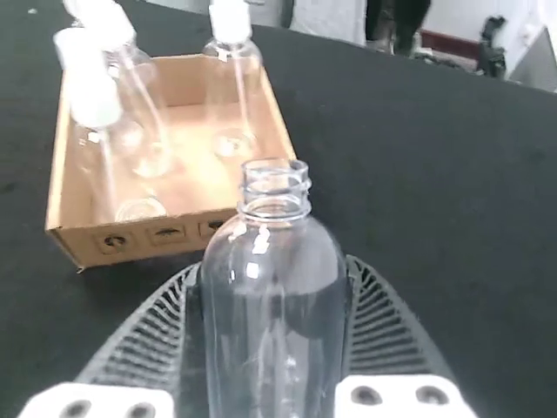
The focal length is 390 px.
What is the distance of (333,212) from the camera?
293 mm

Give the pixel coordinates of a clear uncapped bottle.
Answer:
[271, 296]

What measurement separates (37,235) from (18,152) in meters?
0.081

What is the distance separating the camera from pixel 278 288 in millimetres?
117

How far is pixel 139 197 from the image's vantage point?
28.9 cm

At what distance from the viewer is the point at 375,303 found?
0.383ft

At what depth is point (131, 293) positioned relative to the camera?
25.3cm

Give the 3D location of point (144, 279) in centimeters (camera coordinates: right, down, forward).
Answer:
(-8.4, 4.9, 25.9)

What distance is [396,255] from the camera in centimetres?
27.6

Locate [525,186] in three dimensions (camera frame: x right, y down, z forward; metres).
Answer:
(0.199, -0.014, 0.313)

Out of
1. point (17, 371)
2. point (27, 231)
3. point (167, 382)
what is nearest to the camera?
point (167, 382)

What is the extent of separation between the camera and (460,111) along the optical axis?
0.355 m

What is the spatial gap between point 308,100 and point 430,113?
0.108 metres

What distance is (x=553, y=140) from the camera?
0.341 meters

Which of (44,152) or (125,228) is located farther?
(44,152)

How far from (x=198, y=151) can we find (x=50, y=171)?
0.112 m

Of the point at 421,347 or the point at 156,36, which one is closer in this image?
the point at 421,347

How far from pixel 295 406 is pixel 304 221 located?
0.192 ft
